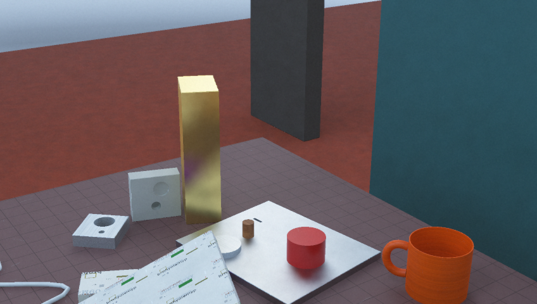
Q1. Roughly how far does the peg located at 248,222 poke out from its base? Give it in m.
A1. 0.021 metres

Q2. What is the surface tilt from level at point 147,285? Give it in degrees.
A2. 26 degrees

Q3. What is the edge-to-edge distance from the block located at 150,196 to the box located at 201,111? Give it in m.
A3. 0.005 metres

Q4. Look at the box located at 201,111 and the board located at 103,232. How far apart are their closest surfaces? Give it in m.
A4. 0.078 metres

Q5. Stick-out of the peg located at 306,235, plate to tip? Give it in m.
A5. 0.033 metres

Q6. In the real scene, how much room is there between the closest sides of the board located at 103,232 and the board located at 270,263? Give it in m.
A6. 0.077 metres

